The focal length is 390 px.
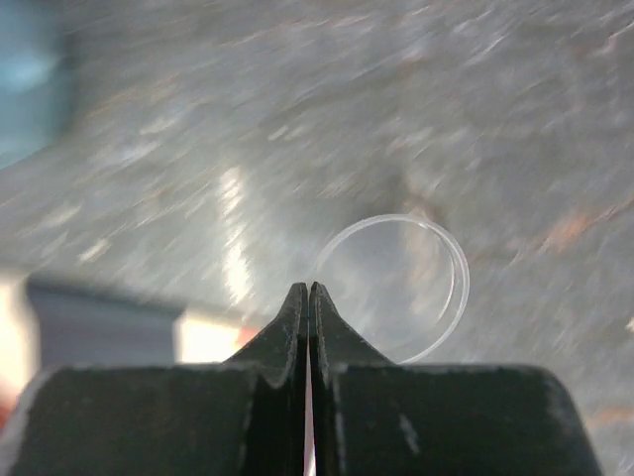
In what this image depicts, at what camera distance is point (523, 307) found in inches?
7.11

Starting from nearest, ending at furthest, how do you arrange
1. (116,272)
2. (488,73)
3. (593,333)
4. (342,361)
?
(342,361) → (488,73) → (593,333) → (116,272)

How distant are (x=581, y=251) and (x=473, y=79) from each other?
0.295 feet

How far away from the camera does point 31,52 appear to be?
0.175 m

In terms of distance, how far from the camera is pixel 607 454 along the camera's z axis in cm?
19.5

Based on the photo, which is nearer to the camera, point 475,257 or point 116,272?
point 475,257

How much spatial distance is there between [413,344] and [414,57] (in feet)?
0.435

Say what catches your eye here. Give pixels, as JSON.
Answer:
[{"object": "clear round lid", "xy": [463, 279]}]

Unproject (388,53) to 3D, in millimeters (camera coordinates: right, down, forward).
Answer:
(31, -78, 161)

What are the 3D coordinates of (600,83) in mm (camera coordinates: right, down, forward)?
(114, -62, 153)

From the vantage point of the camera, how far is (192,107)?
0.583 ft

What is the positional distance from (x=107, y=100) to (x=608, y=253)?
0.786 feet

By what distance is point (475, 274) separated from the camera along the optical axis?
7.07 inches

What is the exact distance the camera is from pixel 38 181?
0.198 m

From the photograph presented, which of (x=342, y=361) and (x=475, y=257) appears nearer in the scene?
(x=342, y=361)

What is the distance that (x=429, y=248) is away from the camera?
179 millimetres

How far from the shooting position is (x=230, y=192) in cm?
18.6

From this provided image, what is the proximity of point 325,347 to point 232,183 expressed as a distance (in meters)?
0.118
